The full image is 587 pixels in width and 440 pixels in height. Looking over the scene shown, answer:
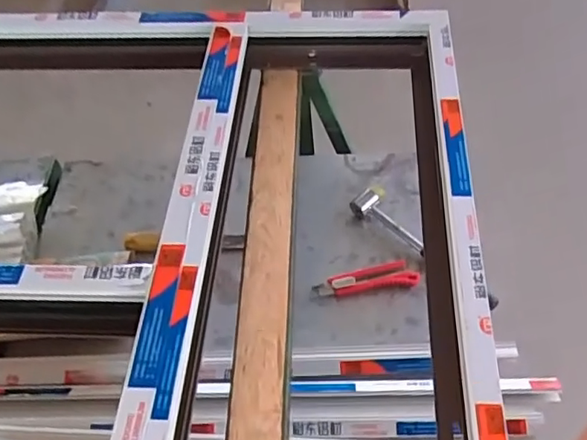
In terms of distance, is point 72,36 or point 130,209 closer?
point 72,36

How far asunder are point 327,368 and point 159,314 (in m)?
0.29

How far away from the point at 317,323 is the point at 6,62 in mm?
627

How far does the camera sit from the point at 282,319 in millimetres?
624

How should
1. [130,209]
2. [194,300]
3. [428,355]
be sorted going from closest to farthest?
1. [194,300]
2. [428,355]
3. [130,209]

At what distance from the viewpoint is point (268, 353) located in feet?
1.94

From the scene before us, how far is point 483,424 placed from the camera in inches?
18.67

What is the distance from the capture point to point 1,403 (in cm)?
76.4

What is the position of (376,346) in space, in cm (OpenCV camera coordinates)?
(11.5, 17.6, 79.1)

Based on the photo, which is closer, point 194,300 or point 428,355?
point 194,300

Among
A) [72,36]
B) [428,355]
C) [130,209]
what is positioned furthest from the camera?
[130,209]

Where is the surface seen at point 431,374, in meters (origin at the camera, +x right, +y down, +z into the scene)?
(0.182, 0.204, 0.748)

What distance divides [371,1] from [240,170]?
182.7 centimetres

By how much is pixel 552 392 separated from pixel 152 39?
743 mm

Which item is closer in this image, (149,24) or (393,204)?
(149,24)

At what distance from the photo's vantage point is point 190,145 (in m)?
0.69

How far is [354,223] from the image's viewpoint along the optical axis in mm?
921

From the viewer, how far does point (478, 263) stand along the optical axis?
56.3 centimetres

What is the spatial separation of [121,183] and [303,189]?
33.8 cm

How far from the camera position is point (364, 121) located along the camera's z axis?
984 millimetres

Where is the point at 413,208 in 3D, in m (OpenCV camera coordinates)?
(0.200, -0.019, 0.951)

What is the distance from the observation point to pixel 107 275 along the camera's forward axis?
23.17 inches

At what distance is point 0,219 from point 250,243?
485mm
